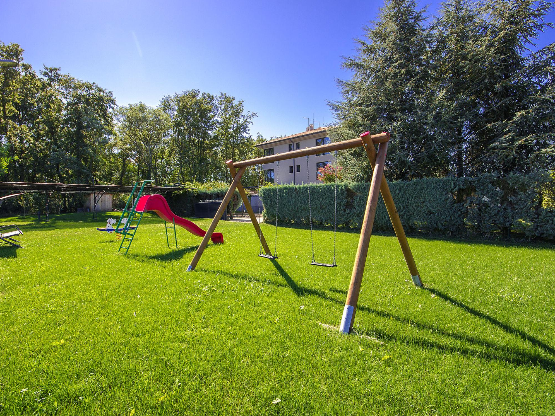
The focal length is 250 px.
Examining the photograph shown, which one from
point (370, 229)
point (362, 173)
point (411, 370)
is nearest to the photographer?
point (411, 370)

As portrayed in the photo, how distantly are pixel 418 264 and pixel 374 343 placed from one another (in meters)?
3.93

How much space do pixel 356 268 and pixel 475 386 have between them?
139 centimetres

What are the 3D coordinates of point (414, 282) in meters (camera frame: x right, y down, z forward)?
(2.37, 1.28, 4.40)

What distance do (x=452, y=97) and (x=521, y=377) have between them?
476 inches

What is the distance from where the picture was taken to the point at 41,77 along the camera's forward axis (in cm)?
2611

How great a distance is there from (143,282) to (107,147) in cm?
3392

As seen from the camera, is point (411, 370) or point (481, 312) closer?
point (411, 370)

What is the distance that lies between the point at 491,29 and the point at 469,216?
25.2 feet

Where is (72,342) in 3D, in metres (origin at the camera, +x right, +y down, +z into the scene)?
(-2.07, 1.36, 2.54)

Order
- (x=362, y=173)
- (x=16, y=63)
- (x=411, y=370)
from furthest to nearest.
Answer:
1. (x=362, y=173)
2. (x=16, y=63)
3. (x=411, y=370)

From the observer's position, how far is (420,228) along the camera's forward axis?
10.9m

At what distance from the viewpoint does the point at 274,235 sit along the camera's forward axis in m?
10.6

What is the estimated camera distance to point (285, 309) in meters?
3.40

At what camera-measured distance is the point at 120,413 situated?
1.72 metres

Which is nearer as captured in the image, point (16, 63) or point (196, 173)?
point (16, 63)

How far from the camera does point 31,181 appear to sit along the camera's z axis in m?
25.6

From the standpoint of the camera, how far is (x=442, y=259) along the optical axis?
6.42 metres

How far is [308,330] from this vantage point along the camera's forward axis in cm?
286

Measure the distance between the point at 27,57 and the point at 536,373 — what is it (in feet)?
124

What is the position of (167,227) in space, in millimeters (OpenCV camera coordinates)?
(-6060, 1051, 13872)

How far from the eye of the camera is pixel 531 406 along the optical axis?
1823mm

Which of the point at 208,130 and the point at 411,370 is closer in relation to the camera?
the point at 411,370
